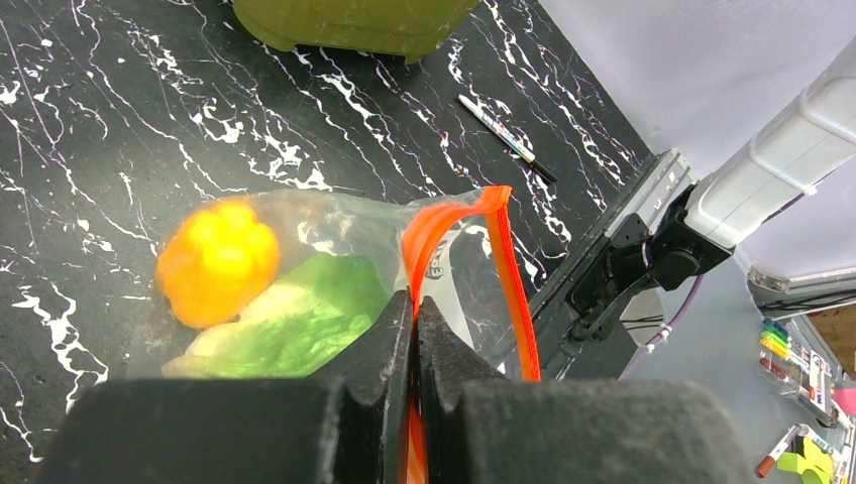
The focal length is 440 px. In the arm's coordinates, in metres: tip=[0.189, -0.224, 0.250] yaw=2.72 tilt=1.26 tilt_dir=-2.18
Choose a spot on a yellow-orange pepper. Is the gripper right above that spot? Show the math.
Yellow-orange pepper: pixel (218, 262)
Going straight down, the gripper lands at: (275, 356)
Error right in the picture ≈ -0.056 m
Error up in the picture ≈ 0.047 m
Picture right, in the arm's axes = (cos(yaw), sin(yaw)) = (cos(2.72), sin(2.72)) = (-0.912, 0.409)
Picture up, in the arm's axes = (-sin(yaw), cos(yaw)) = (-0.409, -0.912)
Move = error right × picture right + error up × picture up = -0.056 × (-0.912, 0.409) + 0.047 × (-0.409, -0.912) = (0.032, -0.066) m
Goal = tip + move = (0.189, -0.224) + (0.032, -0.066) = (0.221, -0.290) m
Distance to move = √(0.032² + (-0.066)²) = 0.073 m
Lined up (within 0.02 m)? 0.073 ≥ 0.02, so no
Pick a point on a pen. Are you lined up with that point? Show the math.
Pen: pixel (492, 123)
Going straight down, the gripper lands at: (275, 356)
Error right in the picture ≈ 0.224 m
Error up in the picture ≈ 0.286 m
Picture right, in the arm's axes = (cos(yaw), sin(yaw)) = (cos(2.72), sin(2.72)) = (-0.912, 0.409)
Picture up, in the arm's axes = (-sin(yaw), cos(yaw)) = (-0.409, -0.912)
Move = error right × picture right + error up × picture up = 0.224 × (-0.912, 0.409) + 0.286 × (-0.409, -0.912) = (-0.321, -0.169) m
Goal = tip + move = (0.189, -0.224) + (-0.321, -0.169) = (-0.132, -0.393) m
Distance to move = √((-0.321)² + (-0.169)²) = 0.363 m
Lined up (within 0.02 m)? 0.363 ≥ 0.02, so no
